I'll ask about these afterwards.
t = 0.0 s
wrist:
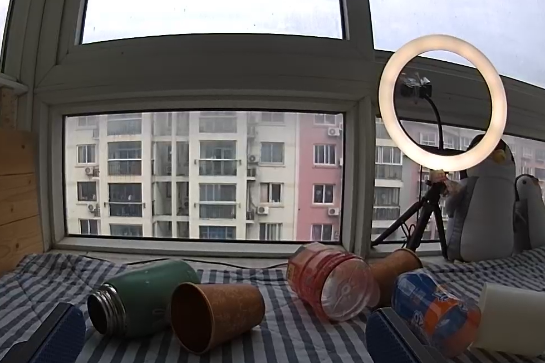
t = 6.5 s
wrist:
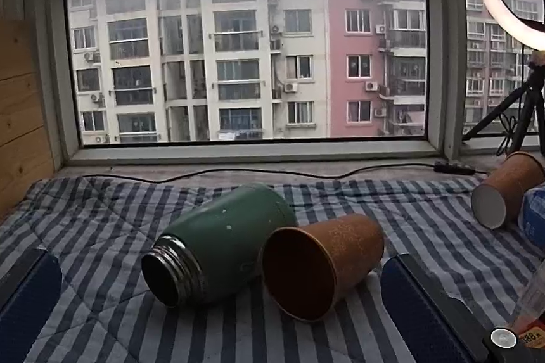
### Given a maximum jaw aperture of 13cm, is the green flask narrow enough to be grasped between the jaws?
Yes.

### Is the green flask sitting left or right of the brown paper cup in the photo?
Left.

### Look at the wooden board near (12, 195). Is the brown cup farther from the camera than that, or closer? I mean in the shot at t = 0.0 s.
Closer.

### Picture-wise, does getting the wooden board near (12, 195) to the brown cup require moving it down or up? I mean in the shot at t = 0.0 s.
Down.

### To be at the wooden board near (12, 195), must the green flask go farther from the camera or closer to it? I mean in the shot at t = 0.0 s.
Farther.

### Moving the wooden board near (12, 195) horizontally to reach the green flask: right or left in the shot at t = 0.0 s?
Right.

